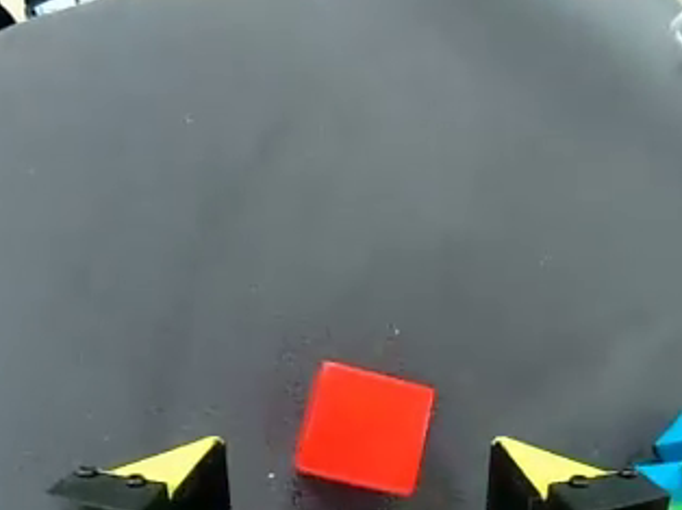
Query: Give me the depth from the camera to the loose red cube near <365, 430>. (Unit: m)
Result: Maybe 0.110 meters.
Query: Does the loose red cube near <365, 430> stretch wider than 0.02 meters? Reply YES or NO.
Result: YES
